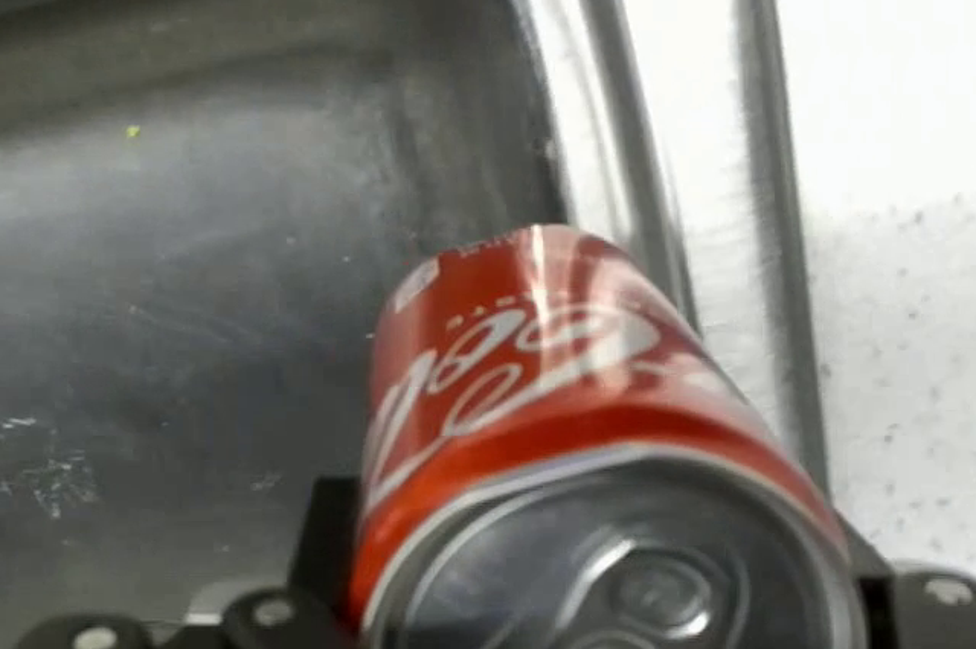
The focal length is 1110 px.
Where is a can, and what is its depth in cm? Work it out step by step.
Position in the image: (603, 570)
Edges: (362, 513), (827, 499)
Size in the image = √((827 − 362)² + (513 − 499)²) = 465 px
Actual size ≈ 5.4 cm
Depth = focal length × actual size ÷ size in the image = 1110 × 5.4 ÷ 465 = 12.9 cm
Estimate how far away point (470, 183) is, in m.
0.36
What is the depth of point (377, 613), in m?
0.13
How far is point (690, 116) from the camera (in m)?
0.24
